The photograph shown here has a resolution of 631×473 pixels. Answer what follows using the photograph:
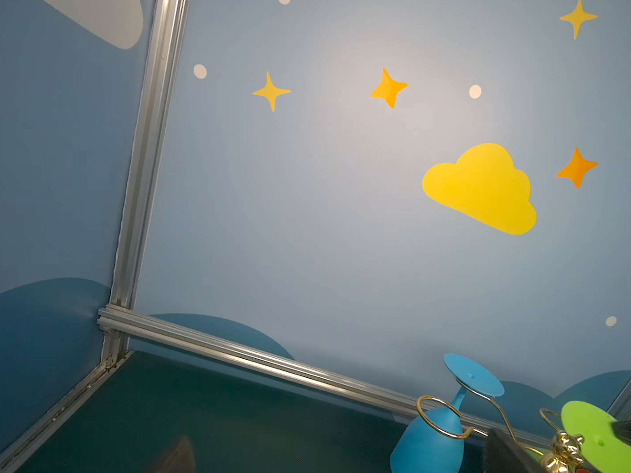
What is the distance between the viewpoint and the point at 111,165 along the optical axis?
0.53 m

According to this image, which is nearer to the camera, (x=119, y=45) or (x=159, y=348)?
(x=119, y=45)

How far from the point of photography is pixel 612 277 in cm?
60.0

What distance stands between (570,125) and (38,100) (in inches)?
31.55

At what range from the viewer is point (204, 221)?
1.904 feet

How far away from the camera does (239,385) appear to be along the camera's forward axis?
0.58 metres

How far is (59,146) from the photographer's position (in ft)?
1.43

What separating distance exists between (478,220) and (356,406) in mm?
454

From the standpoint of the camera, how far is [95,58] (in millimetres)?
457

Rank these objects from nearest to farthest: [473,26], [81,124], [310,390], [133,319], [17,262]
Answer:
[17,262]
[81,124]
[473,26]
[133,319]
[310,390]

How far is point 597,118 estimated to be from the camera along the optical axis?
540 millimetres

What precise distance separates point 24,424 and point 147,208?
344 mm

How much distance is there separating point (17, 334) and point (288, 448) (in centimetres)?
42.7

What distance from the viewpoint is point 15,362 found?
426 millimetres

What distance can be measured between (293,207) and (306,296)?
170 millimetres

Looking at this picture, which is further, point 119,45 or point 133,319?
point 133,319

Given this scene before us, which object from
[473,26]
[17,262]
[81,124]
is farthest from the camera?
[473,26]

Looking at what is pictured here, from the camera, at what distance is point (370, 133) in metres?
0.55

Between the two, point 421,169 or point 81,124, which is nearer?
point 81,124

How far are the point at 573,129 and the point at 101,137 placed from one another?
31.43 inches

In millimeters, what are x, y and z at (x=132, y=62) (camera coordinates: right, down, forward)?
(-275, -242, 512)

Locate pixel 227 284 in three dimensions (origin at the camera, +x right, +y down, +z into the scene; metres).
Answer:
(-0.175, 0.095, 0.606)

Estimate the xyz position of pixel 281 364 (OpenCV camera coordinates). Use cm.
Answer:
(-7.0, 24.8, 59.6)
